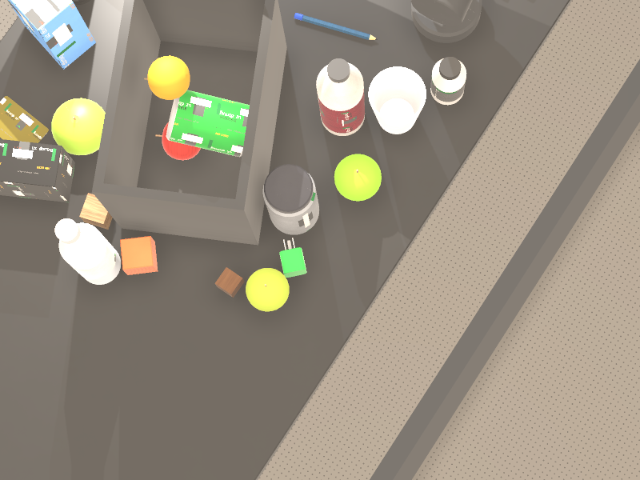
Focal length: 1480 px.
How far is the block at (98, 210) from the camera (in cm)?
214.3
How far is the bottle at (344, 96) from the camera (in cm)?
199.5
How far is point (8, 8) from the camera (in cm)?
316.6
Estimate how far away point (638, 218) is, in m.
3.013
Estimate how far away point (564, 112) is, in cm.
306.6
